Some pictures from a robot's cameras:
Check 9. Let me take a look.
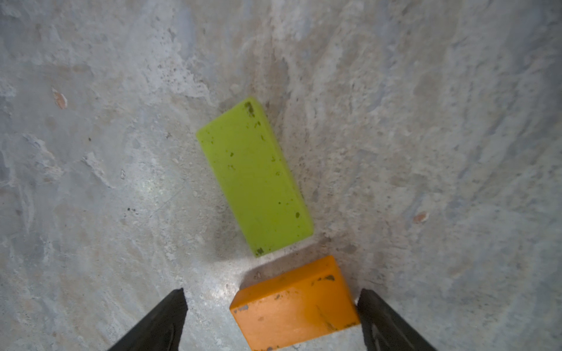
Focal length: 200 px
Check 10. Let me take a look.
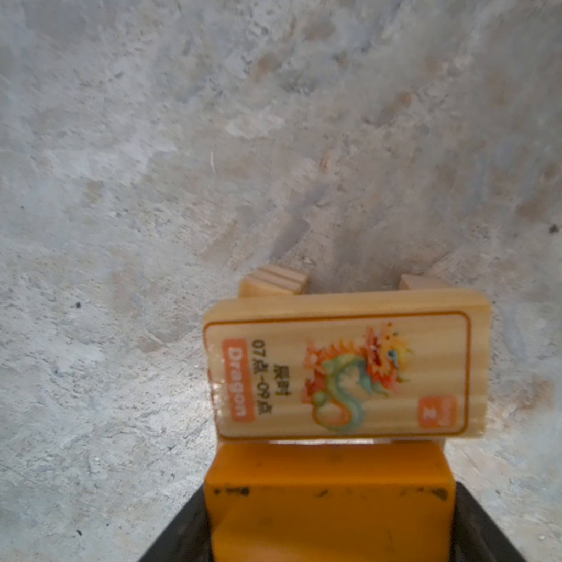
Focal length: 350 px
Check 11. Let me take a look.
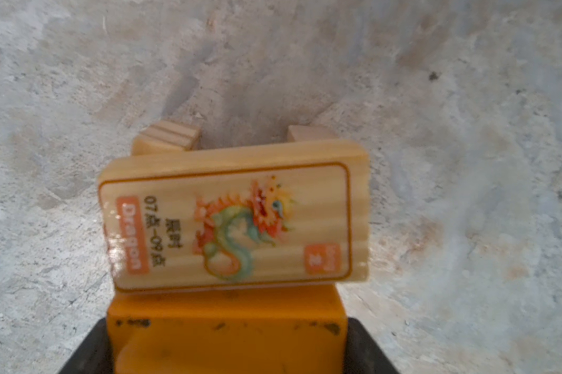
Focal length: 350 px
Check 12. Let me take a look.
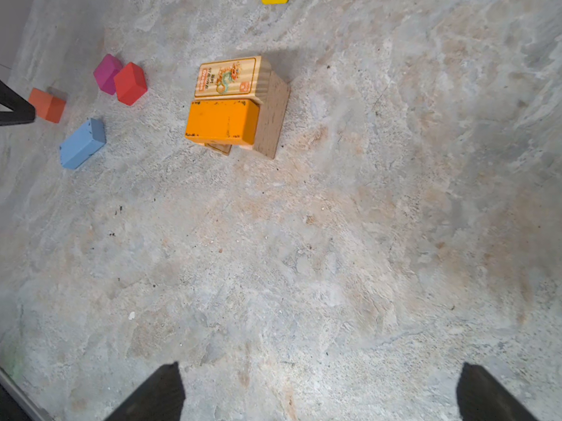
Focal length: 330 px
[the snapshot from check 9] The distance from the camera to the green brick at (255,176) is 8.5 cm.
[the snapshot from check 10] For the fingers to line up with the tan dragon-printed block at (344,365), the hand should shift 0.4 cm to the right.
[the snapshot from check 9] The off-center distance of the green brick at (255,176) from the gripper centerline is 0.5 cm to the left.
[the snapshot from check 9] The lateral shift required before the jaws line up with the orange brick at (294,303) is 1.3 cm to the right.
